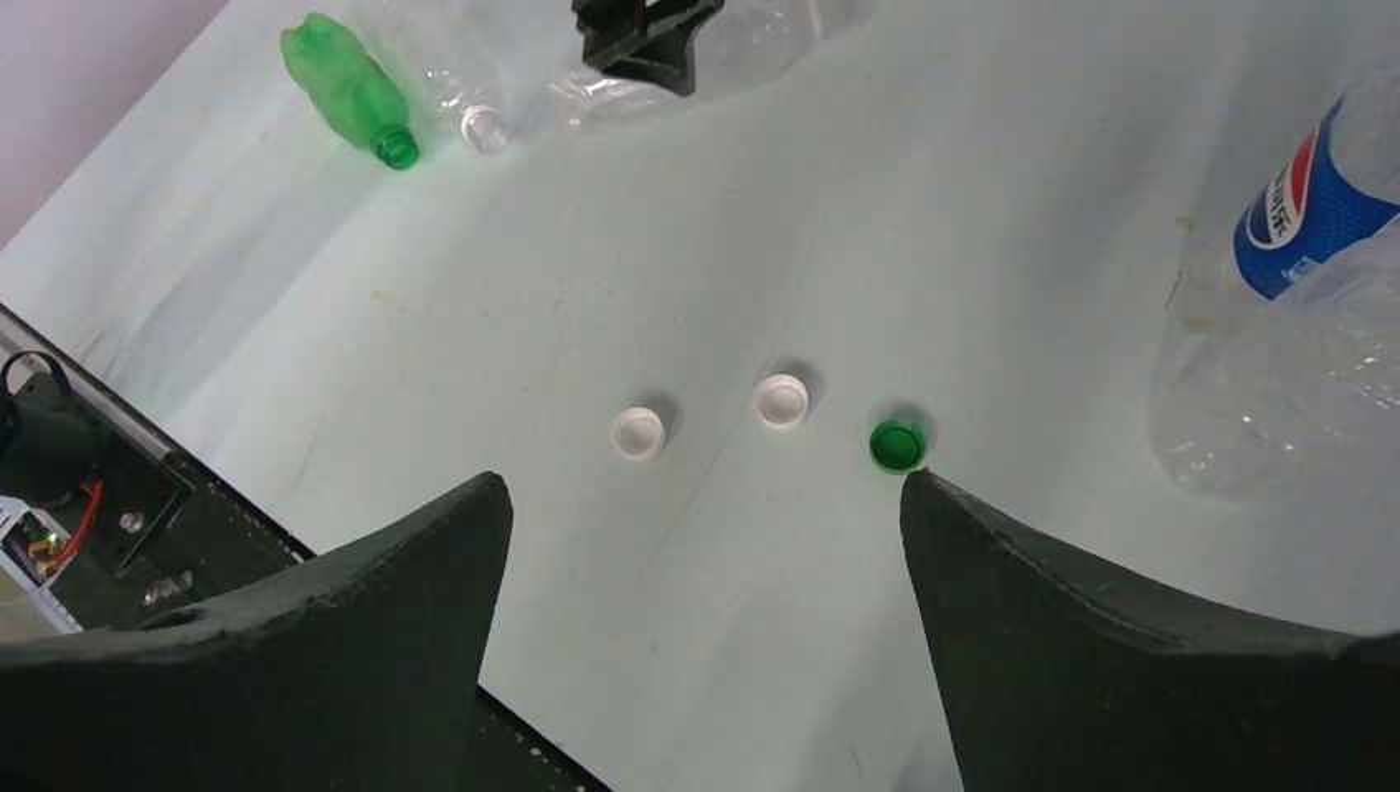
[request] Of the green bottle at pixel (347, 91) or the green cap at pixel (898, 444), which would a right-moving sweep hit last?
[reply] the green cap
[request] Looking through the camera, which side of the green cap at pixel (898, 444) does the green bottle at pixel (347, 91) not sit on, right or left?
[reply] right
[request] Would a line sliding down from the top of the photo reach the green cap at pixel (898, 444) before the green bottle at pixel (347, 91)?
[reply] no
